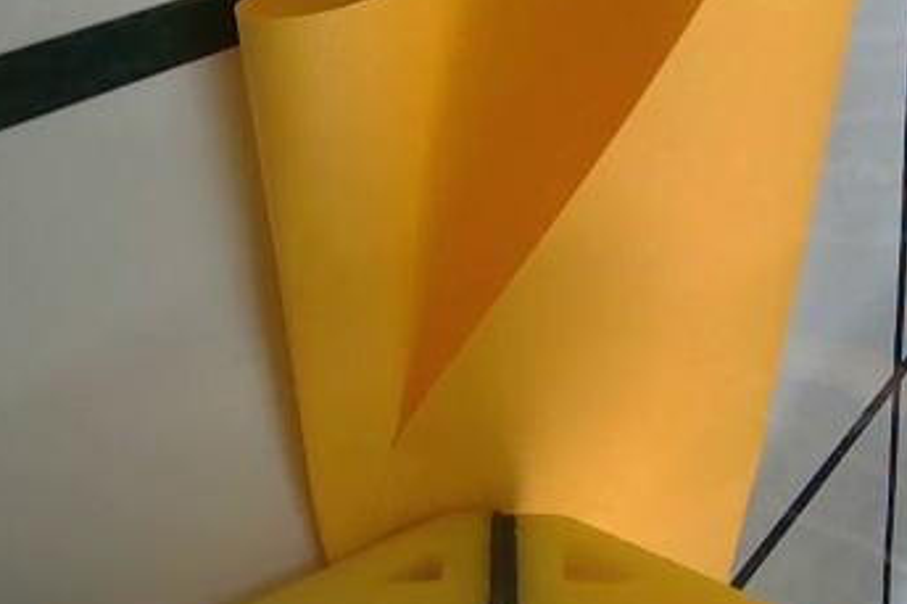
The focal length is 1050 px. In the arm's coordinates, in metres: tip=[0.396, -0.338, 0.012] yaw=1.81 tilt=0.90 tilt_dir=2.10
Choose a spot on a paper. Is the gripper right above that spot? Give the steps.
Paper: at (541, 112)
Going straight down, the gripper lands at: (469, 548)
Offset right in the image ≈ 0.001 m
Offset up in the image ≈ 0.041 m
Image right, in the arm's axes = (cos(yaw), sin(yaw)) = (cos(1.81), sin(1.81)) = (-0.237, 0.972)
Image up, in the arm's axes = (-sin(yaw), cos(yaw)) = (-0.972, -0.237)
Move = offset right × image right + offset up × image up = 0.001 × (-0.237, 0.972) + 0.041 × (-0.972, -0.237) = (-0.040, -0.009) m
New position = tip + move = (0.396, -0.338) + (-0.040, -0.009) = (0.356, -0.347) m
Distance to move = √((-0.040)² + (-0.009)²) = 0.041 m
Lined up (within 0.02 m)? 0.041 ≥ 0.02, so no
